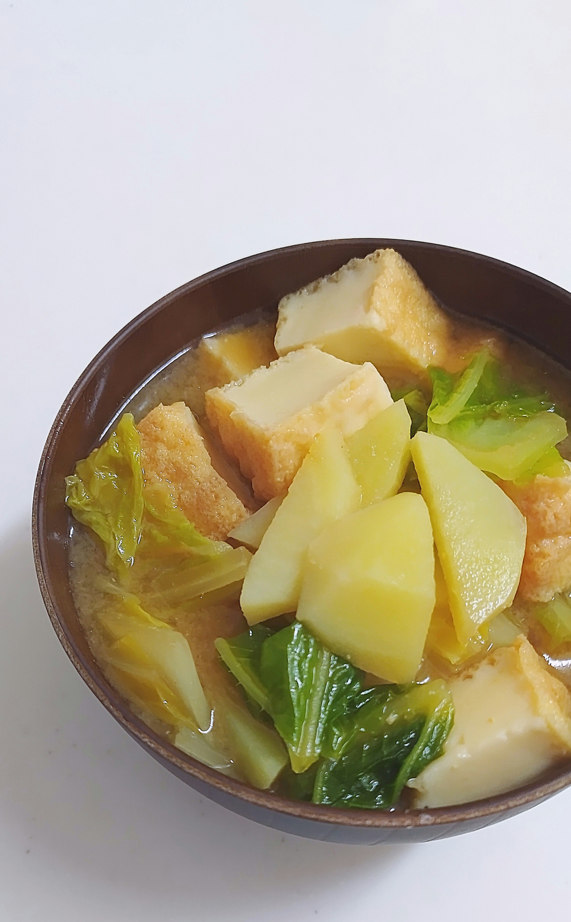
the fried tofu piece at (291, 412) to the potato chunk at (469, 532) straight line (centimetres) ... 4.4
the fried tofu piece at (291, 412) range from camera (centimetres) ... 24.6
